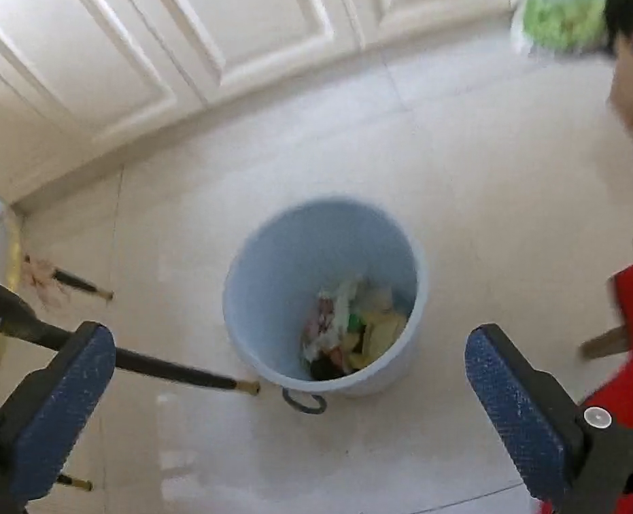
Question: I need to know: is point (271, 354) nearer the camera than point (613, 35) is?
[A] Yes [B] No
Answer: A

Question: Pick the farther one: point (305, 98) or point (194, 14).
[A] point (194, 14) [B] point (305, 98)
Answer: B

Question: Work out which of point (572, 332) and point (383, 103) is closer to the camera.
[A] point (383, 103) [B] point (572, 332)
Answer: B

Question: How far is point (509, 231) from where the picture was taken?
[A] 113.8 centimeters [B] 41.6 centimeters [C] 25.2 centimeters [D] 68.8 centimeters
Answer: D

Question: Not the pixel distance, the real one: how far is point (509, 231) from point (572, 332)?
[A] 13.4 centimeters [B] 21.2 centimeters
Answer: B

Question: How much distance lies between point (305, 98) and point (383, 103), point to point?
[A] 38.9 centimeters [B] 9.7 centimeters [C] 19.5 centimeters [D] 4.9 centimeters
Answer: C

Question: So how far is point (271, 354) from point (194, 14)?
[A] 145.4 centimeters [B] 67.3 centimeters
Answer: B

